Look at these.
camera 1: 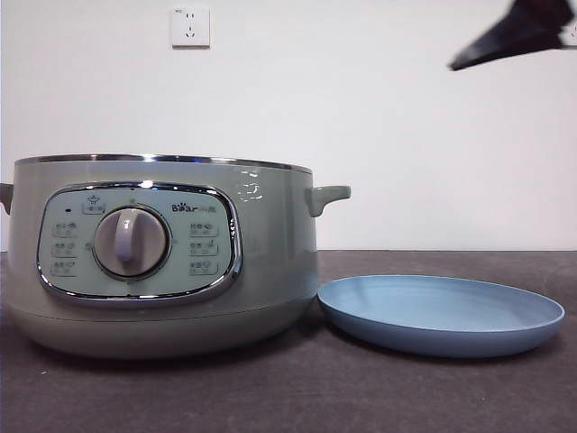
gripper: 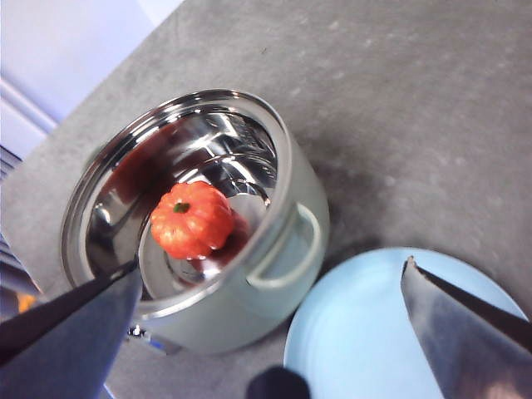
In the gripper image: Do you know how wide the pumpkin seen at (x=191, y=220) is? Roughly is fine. approx. 8 cm
